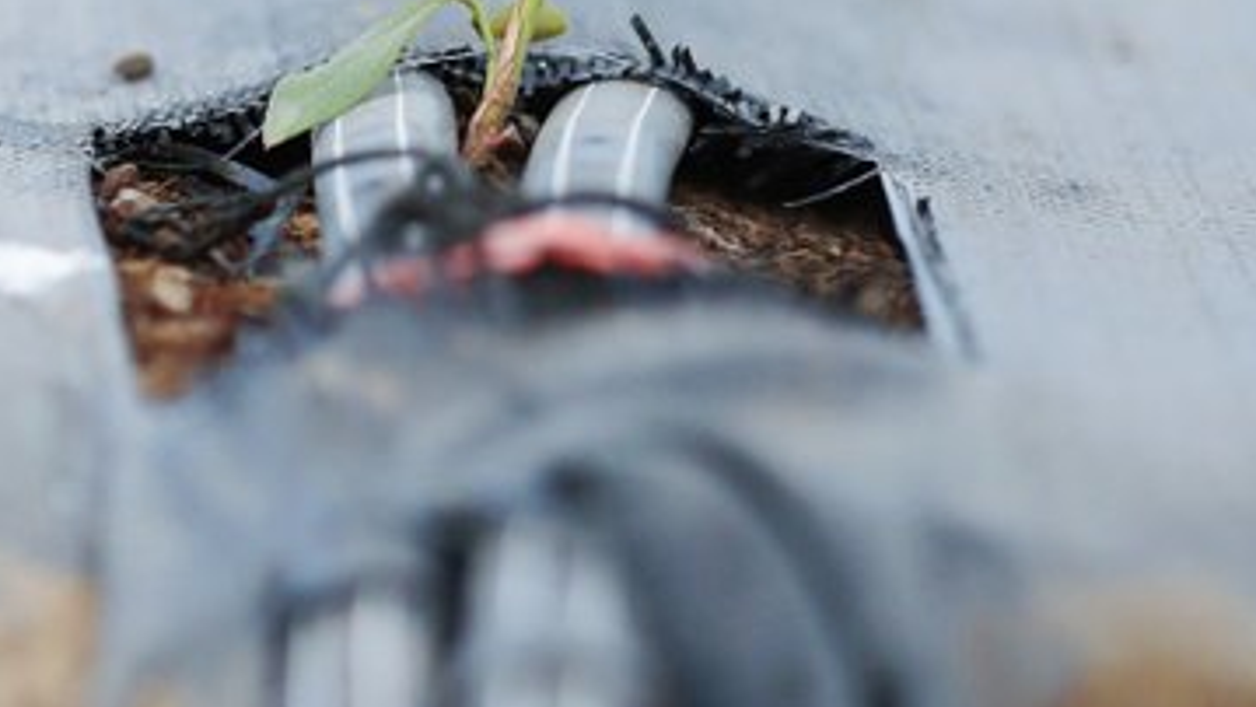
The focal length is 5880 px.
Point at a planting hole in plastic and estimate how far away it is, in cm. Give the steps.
Position in the image: (722, 197)
Opposite edges: (103, 222), (925, 204)
Size in the image = √((925 − 103)² + (222 − 204)²) = 822 px
Physical size ≈ 10.2 cm
Depth = focal length × physical size ÷ size in the image = 5880 × 10.2 ÷ 822 = 73.0 cm
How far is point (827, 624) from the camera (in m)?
0.63
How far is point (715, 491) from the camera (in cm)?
64.1
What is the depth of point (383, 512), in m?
0.65
